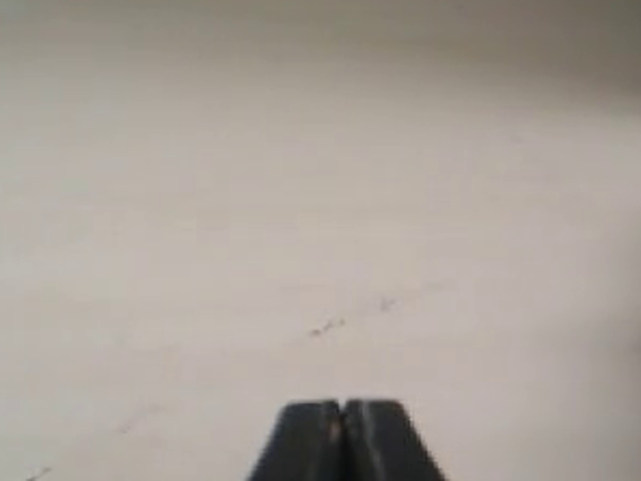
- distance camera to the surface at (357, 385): 36.3 centimeters.
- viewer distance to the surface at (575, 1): 59.4 centimeters.
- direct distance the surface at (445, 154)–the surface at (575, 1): 17.7 centimeters.
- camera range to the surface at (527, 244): 41.9 centimeters.
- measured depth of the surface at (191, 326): 39.0 centimeters.
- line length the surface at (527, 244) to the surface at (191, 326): 13.6 centimeters.
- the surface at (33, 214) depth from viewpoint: 44.9 centimeters.
